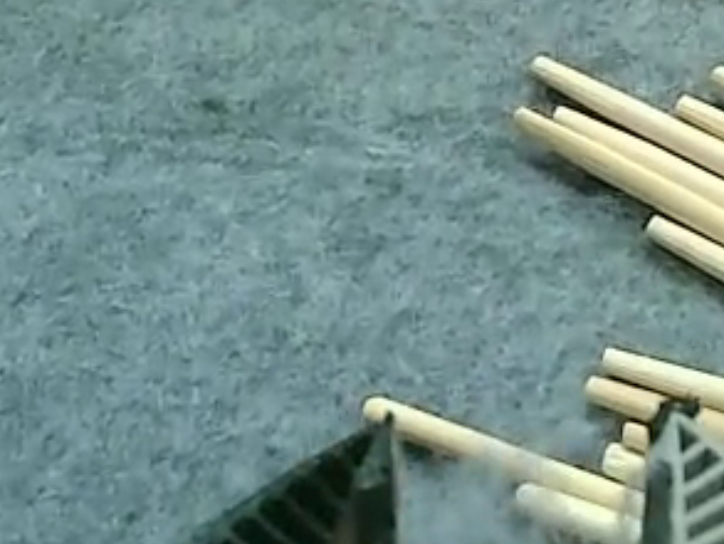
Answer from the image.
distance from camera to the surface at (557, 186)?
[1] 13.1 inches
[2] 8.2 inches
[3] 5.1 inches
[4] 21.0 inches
[2]

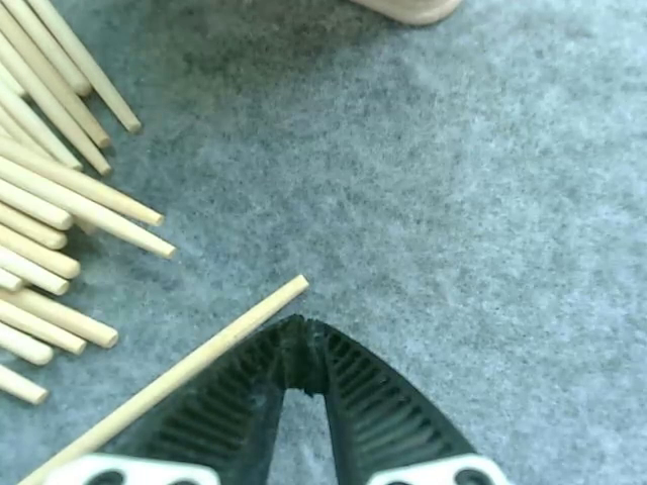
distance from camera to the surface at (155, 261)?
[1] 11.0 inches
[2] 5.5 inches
[2]

